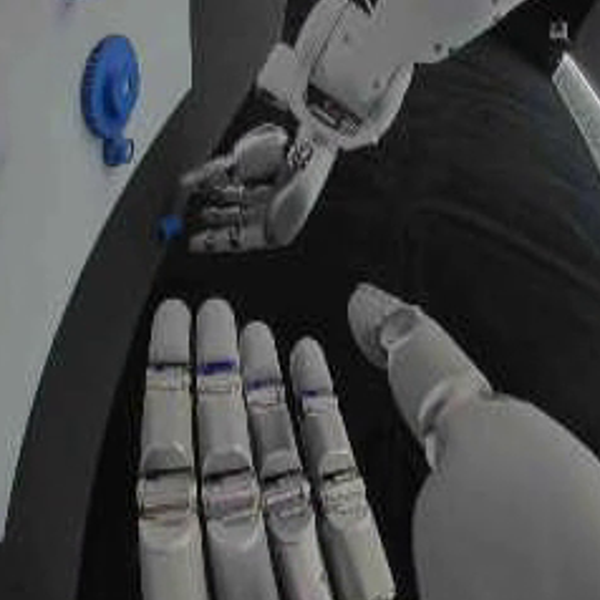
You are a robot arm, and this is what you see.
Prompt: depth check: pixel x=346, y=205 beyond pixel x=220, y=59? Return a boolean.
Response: true

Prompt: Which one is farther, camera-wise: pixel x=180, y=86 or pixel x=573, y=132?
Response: pixel x=573, y=132

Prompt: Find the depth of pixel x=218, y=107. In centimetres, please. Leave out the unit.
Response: 49.9

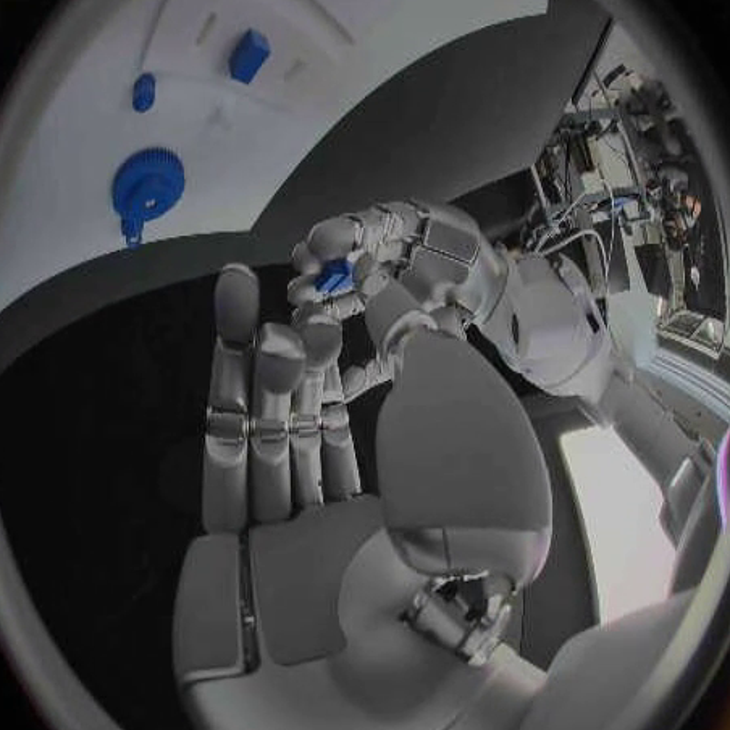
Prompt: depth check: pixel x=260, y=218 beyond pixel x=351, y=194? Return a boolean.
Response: false

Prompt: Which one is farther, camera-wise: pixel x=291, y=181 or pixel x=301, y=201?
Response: pixel x=301, y=201

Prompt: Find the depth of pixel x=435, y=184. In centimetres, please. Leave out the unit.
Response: 38.6

